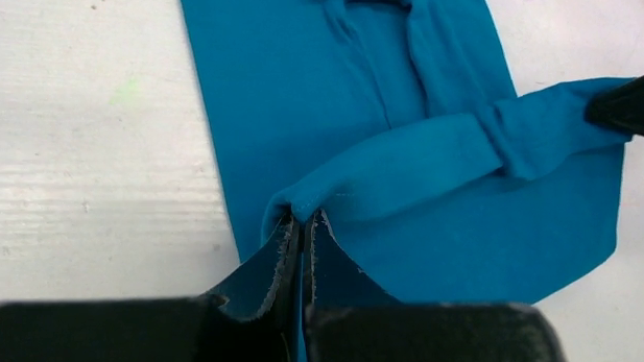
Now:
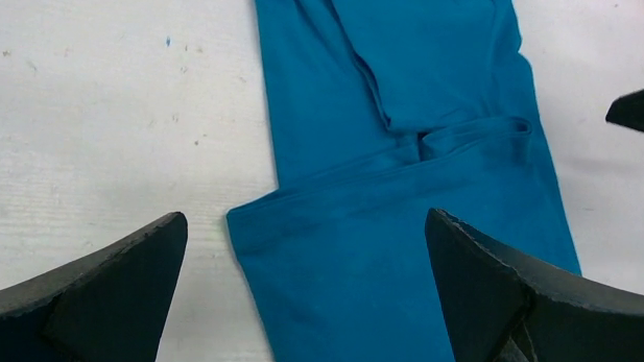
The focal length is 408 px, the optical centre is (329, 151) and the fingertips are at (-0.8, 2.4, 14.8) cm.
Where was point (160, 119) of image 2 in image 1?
out of view
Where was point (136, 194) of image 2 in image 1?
[25, 55]
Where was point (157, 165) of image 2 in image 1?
[48, 27]
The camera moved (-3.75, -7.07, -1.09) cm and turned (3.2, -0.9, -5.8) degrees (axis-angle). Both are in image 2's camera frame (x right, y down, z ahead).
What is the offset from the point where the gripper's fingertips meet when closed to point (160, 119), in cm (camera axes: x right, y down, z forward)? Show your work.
Same point in image 1: out of view, so can't triangulate
Estimated depth ≈ 22.2 cm
Right of the camera = (x - centre x) × depth / focal length = (160 - 329) × 22.2 / 408 = -9.2 cm
Down from the camera = (y - centre y) × depth / focal length = (119 - 151) × 22.2 / 408 = -1.7 cm
Offset = (right, down, depth) - fingertips = (-9.2, -1.7, 22.2) - (-0.8, 2.4, 14.8) = (-8.4, -4.1, 7.4) cm
Would closing now pinch that exact spot? no
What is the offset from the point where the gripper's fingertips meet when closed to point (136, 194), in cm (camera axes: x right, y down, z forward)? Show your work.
Same point in image 1: (25, 55)
Lens distortion: small
Corrected for the turn = (25, 55) rotated by (-3.2, 0.9, 5.8) degrees = (49, 51)
Shift in y = 51 - 194 = -143 px
Pixels from centre = 51 - 151 = -100 px
Depth = (focal length × move down - pixels from centre × move ahead) / shift = (408 × (-7.07) - (-100) × (-1.09)) / (-143) = (-2884.56 - 109) / (-143) = -2993.56 / (-143) = 20.9 cm
Right of the camera = (x - centre x) × depth / focal length = (136 - 329) × 20.9 / 408 = -9.9 cm
Down from the camera = (y - centre y) × depth / focal length = (194 - 151) × 20.9 / 408 = 2.2 cm
Offset = (right, down, depth) - fingertips = (-9.9, 2.2, 20.9) - (-0.8, 2.4, 14.8) = (-9.1, -0.2, 6.1) cm
Would closing now pinch that exact spot? no
